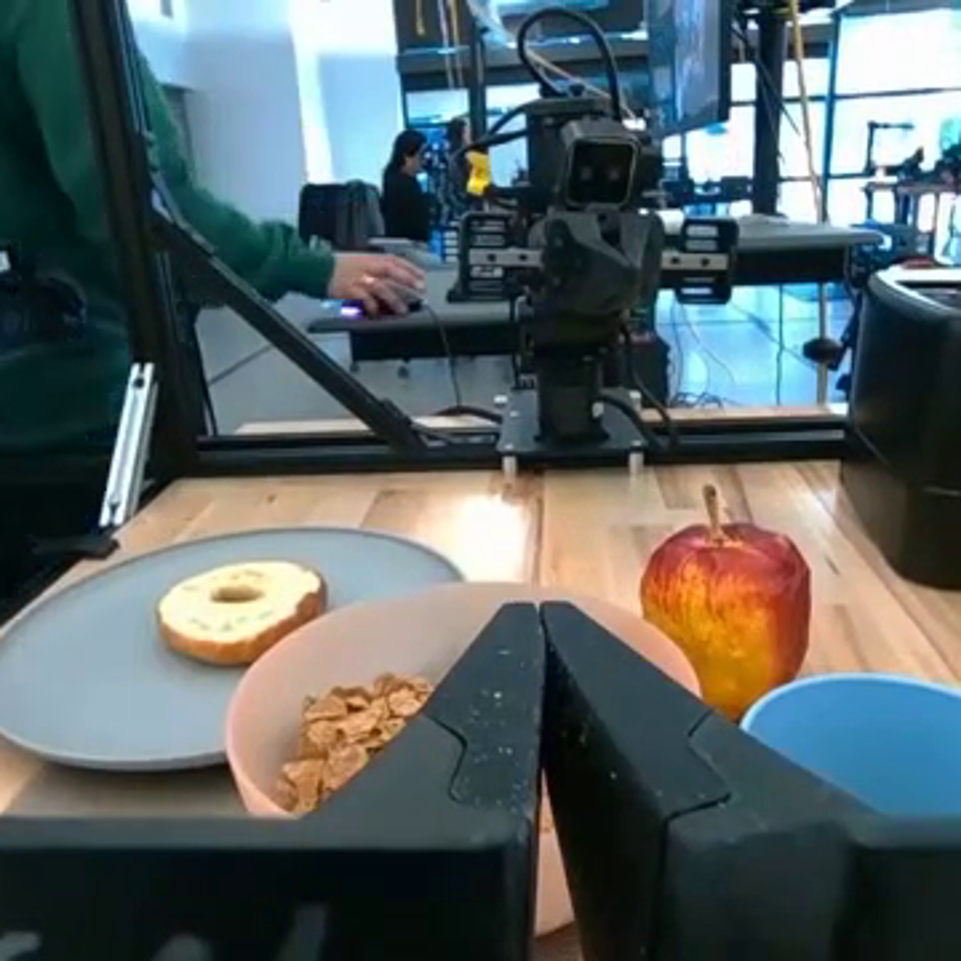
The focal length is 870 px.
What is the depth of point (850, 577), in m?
0.534
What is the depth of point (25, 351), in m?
0.830
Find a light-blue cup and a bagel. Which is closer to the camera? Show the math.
Light-blue cup: at (906, 743), depth ≈ 24.3 cm
Bagel: at (241, 604), depth ≈ 48.6 cm
Comparison: 24.3 < 48.6
Closer to the camera: light-blue cup
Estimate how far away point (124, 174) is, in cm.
69.9
